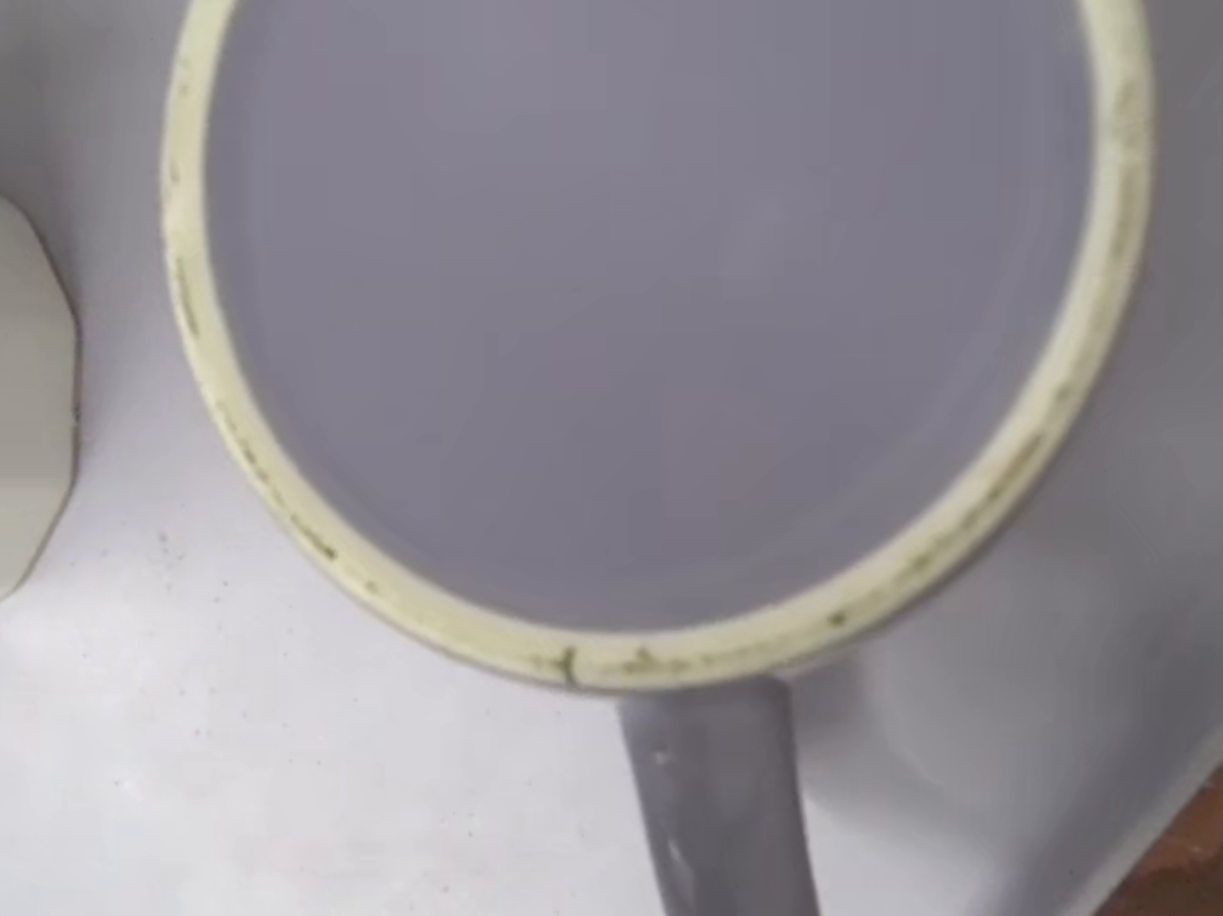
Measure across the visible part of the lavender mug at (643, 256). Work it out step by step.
Physical size ≈ 7.3 cm
Edge pixels: (179, 43), (1054, 445)
Size in the image = √((1054 - 179)² + (445 - 43)²) = 963 px
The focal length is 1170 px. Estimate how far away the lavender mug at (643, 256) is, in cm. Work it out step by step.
Distance = focal length × physical size / size in the image = 1170 × 7.3 / 963 = 8.9 cm
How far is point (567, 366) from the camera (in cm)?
9.1
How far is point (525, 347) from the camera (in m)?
0.092
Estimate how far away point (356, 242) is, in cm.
9.5
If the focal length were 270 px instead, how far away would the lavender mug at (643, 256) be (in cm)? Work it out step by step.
Distance = focal length × physical size / size in the image = 270 × 7.3 / 963 = 2.0 cm
